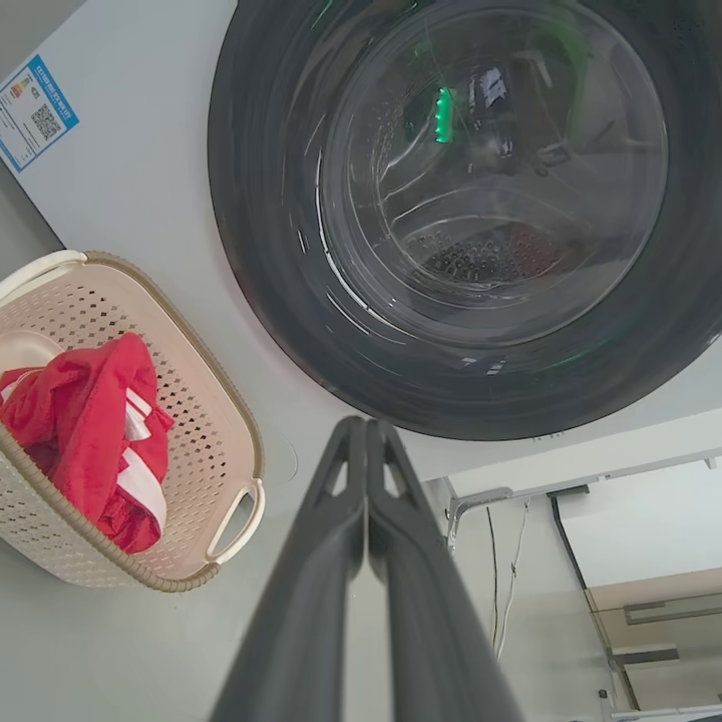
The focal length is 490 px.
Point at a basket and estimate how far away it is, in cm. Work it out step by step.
Location: (75, 299)
Edge pixels: (0, 535), (196, 338)
Size in the image = √((196 − 0)² + (535 − 338)²) = 278 px
Physical size ≈ 24.5 cm
Depth = focal length × physical size ÷ size in the image = 490 × 24.5 ÷ 278 = 43.2 cm
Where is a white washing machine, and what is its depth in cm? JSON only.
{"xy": [516, 224], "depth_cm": 46.9}
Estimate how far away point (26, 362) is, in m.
0.483
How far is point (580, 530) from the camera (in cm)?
358.7
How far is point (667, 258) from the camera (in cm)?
40.9
